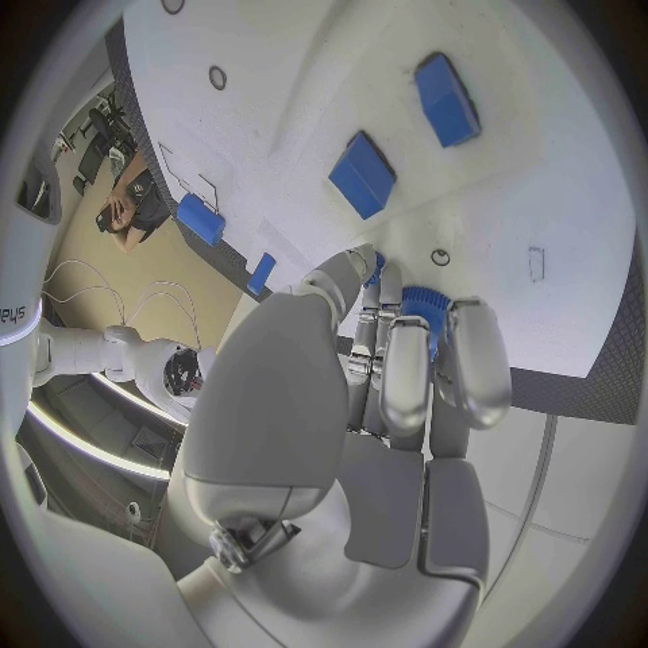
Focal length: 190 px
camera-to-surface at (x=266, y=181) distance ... 11.1 cm
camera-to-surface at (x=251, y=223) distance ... 17.4 cm
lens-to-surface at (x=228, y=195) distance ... 14.2 cm
